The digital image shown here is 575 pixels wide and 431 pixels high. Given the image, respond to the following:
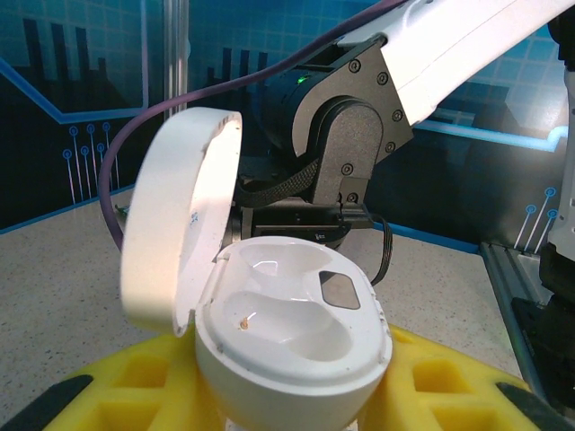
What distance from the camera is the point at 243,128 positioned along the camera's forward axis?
81.2 centimetres

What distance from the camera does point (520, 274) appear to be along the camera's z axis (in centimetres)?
59.5

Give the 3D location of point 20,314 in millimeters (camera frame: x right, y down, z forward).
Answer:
(-285, 106, 368)

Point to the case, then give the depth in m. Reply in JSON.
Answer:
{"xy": [287, 332], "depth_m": 0.063}

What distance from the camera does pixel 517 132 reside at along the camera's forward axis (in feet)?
2.051

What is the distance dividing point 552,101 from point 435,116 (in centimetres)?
18.7

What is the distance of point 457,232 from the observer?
0.719 metres

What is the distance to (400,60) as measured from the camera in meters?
0.182

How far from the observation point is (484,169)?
26.12 inches

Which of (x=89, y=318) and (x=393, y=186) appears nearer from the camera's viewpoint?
(x=89, y=318)

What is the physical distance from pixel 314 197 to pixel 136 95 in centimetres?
69.7

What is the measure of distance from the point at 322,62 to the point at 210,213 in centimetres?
14.6

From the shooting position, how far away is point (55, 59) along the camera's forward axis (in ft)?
1.845

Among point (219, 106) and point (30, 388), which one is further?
point (219, 106)

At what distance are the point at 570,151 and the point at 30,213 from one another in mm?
745

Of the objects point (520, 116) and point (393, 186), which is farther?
point (393, 186)

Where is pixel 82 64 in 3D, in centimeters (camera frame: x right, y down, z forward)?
(-36.0, -26.5, 60.7)

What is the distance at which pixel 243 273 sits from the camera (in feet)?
0.249
